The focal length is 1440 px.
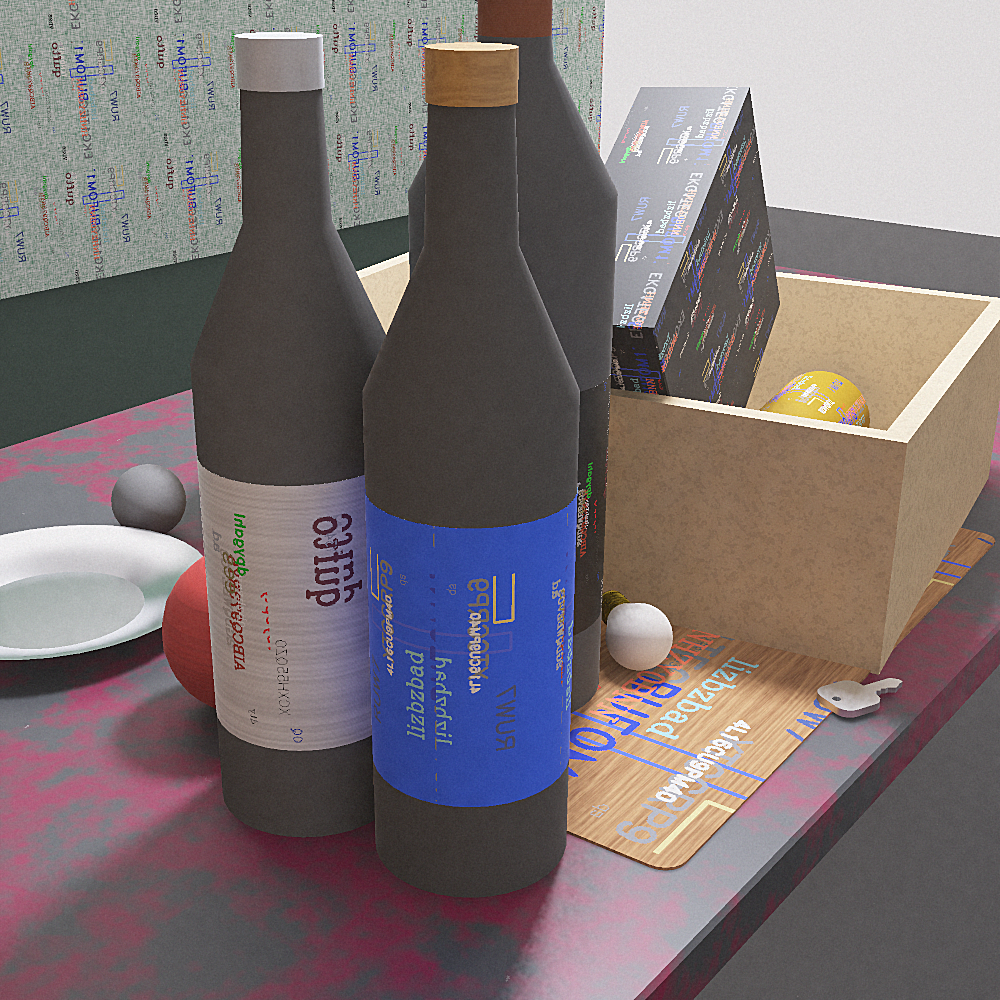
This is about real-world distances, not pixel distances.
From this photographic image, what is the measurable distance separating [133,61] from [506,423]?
4.154 meters

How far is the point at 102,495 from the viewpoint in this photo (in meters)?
0.907

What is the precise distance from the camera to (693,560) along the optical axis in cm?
72.7

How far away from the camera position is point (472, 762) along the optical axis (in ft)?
1.690

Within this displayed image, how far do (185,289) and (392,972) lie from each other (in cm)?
393.7

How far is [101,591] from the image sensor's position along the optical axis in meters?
0.770

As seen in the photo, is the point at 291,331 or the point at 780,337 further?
the point at 780,337

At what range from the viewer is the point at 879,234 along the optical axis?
5.073 meters

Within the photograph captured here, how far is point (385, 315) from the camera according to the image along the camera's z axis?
38.52 inches

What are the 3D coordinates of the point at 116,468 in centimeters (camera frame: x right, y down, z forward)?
(-25.3, -2.1, 95.1)

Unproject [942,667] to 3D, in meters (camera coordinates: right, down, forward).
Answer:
(0.218, 0.082, 0.708)

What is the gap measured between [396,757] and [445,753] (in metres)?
0.023

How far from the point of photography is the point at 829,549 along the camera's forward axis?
2.266 feet

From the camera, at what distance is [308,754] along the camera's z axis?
0.558 meters

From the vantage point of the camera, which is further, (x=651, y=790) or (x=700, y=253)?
(x=700, y=253)

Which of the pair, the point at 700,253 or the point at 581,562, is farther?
the point at 700,253

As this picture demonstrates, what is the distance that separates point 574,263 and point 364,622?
16.7 centimetres
